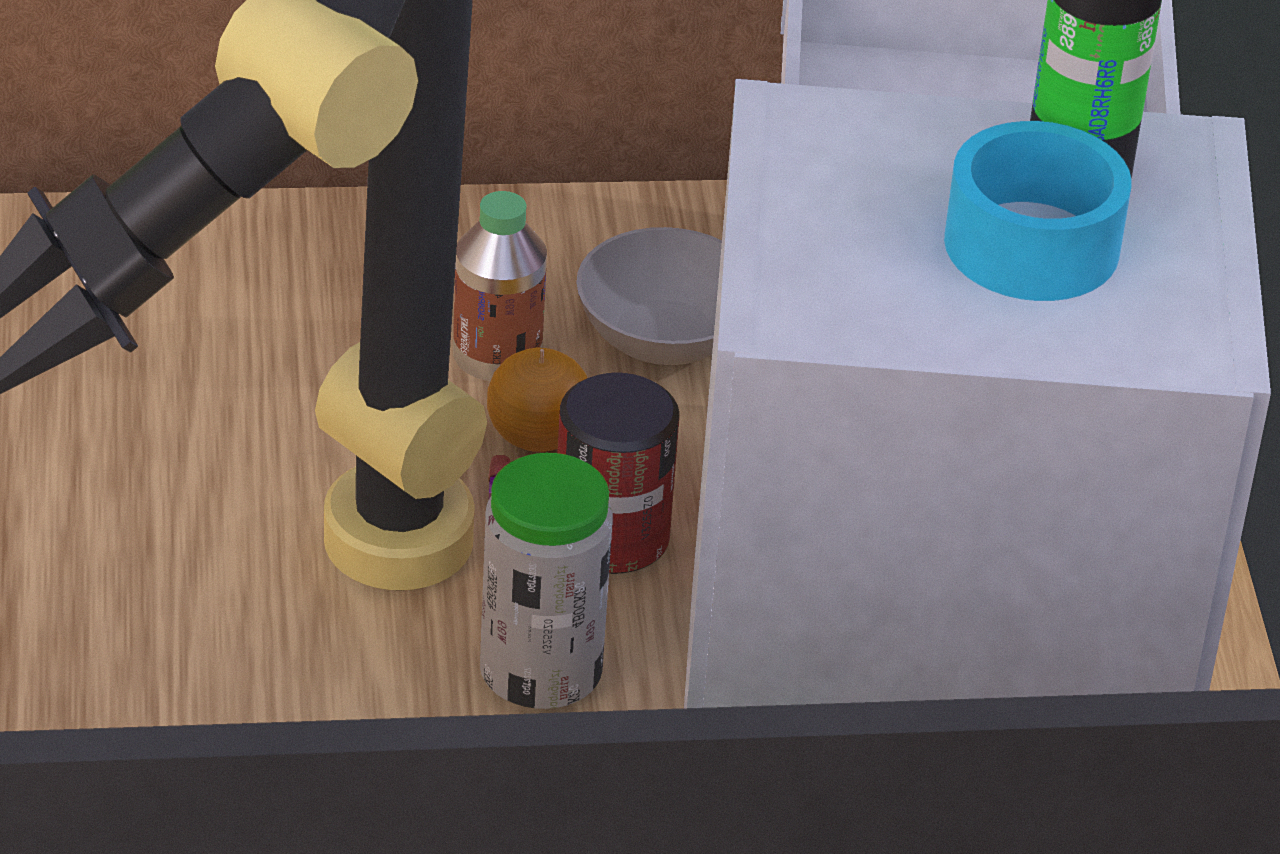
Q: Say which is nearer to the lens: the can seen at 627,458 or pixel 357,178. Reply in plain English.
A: Going with the can seen at 627,458.
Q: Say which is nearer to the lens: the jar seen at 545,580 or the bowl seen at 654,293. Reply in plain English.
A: Going with the jar.
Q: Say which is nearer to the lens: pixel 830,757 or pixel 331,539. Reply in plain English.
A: Going with pixel 830,757.
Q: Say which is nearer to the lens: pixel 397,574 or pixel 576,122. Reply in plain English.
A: Going with pixel 397,574.
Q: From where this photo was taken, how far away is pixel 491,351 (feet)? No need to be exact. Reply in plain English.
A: Maybe 9 ft.
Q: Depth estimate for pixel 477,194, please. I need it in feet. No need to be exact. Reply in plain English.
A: I'd estimate 9 ft.
